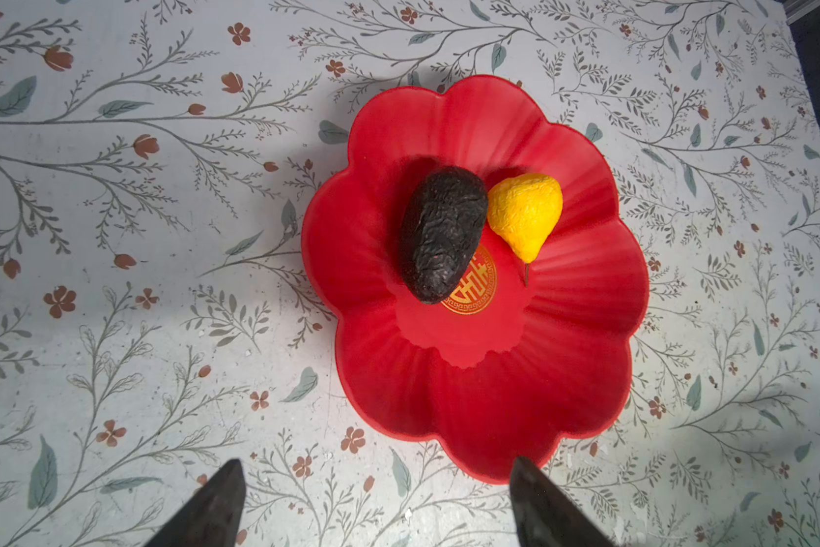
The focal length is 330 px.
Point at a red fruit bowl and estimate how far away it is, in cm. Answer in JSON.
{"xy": [465, 416], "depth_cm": 22.5}
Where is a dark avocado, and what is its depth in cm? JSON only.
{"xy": [442, 234], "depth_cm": 21.2}
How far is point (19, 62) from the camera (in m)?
0.211
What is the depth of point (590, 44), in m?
0.348
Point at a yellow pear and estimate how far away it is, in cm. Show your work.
Position in the image: (524, 211)
Opposite edges: (500, 182), (551, 232)
Span in the image = √((551 − 500)² + (232 − 182)²) = 71 px
True span ≈ 5.1 cm
Depth = focal length × true span / span in the image = 330 × 5.1 / 71 = 23.7 cm
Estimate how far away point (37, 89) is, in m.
0.211
